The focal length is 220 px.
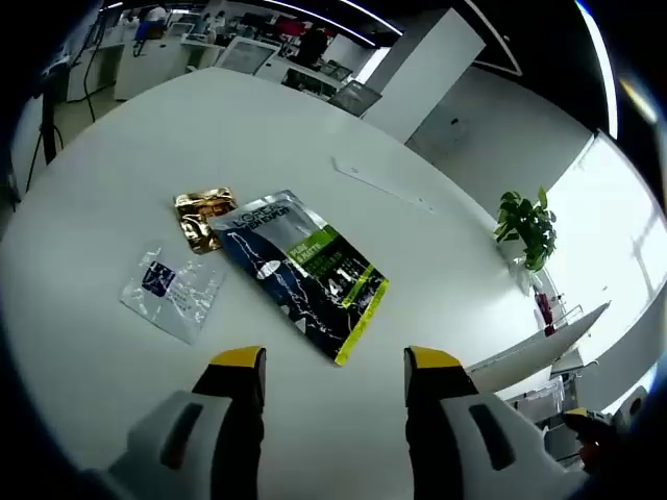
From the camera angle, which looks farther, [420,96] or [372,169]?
[420,96]

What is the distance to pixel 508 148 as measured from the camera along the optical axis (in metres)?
1.875

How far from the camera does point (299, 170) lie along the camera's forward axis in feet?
0.966

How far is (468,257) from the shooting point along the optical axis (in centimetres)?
45.0

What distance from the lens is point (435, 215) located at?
0.490m

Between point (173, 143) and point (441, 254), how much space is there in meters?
0.455

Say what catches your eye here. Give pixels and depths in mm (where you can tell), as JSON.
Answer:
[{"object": "small gold wrapper", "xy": [204, 216], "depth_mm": 165}, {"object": "green plant", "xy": [529, 225]}, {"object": "white tube", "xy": [543, 341]}, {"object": "clear little bag", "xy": [172, 292]}]

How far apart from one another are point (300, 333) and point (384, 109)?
9.255ft

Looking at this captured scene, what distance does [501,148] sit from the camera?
195.0cm

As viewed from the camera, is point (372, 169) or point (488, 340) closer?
point (488, 340)

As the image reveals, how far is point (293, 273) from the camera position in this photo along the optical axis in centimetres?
17.6

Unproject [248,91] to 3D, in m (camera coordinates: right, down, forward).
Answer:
(-0.238, -0.426, 0.440)

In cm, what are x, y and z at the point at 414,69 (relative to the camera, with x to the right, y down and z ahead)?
(90.4, -212.8, 181.3)

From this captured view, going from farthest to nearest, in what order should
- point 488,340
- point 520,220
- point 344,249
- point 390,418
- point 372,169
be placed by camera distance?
point 520,220 → point 372,169 → point 488,340 → point 344,249 → point 390,418

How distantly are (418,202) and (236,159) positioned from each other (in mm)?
394

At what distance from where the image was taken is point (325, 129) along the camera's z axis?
47.4 cm

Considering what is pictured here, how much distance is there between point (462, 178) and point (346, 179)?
110.17 inches

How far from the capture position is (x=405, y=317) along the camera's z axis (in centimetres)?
22.1
